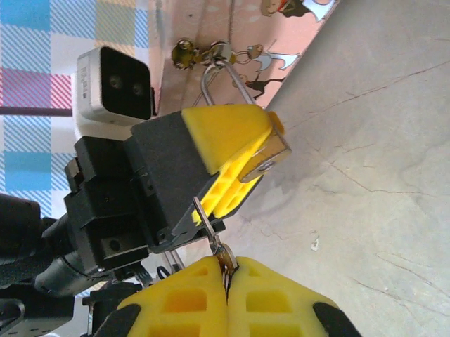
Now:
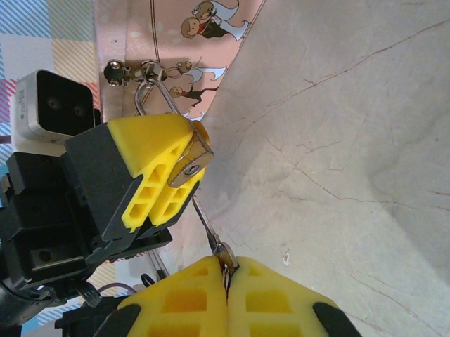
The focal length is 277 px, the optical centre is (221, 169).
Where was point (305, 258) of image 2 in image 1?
[334, 242]
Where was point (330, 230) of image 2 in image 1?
[359, 218]
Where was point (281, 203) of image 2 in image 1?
[315, 196]
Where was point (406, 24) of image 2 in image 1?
[438, 55]
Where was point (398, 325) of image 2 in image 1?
[415, 293]
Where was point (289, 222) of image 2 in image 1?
[321, 213]
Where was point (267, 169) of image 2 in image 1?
[303, 167]
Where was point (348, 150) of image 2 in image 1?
[381, 151]
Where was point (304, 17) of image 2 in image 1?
[351, 41]
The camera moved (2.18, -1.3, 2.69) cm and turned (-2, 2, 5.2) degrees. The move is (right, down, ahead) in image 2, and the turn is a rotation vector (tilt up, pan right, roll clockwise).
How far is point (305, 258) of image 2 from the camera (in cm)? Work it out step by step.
Same point in image 1: (334, 242)
Lens distortion: small
With the camera's turn undone = (334, 242) rotated by (2, -2, -5.2) degrees = (328, 221)
Shift in y = 221 - 258 = -37 px
Pixels from centre = 221 - 169 = 52 px
Depth = (focal length * move down - pixels from centre * move ahead) / shift = (277 * (-1.3) - 52 * 2.69) / (-37) = (-360.1 - 139.88) / (-37) = -499.98 / (-37) = 13.5 cm
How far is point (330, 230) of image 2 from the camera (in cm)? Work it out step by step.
Same point in image 1: (359, 218)
Lens distortion: small
With the camera's turn undone = (359, 218) rotated by (2, -2, -5.2) degrees = (350, 195)
Shift in y = 195 - 230 = -35 px
Pixels from centre = 195 - 169 = 26 px
Depth = (focal length * move down - pixels from centre * move ahead) / shift = (277 * (-1.3) - 26 * 2.69) / (-35) = (-360.1 - 69.94) / (-35) = -430.04 / (-35) = 12.3 cm
